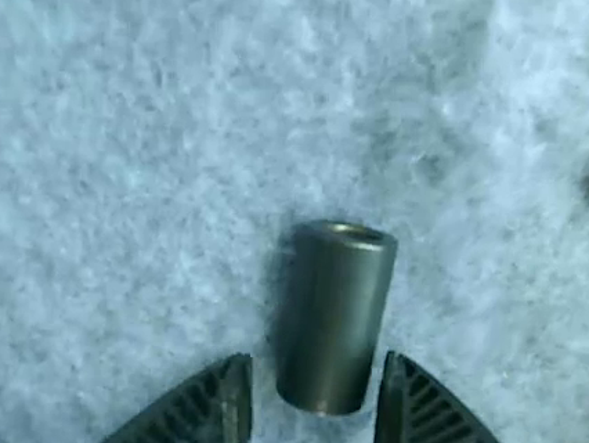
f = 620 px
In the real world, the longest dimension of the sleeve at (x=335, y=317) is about 3.6 cm.
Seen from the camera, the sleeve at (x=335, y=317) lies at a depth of 11.4 cm.
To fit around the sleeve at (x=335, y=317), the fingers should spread 2.1 cm.
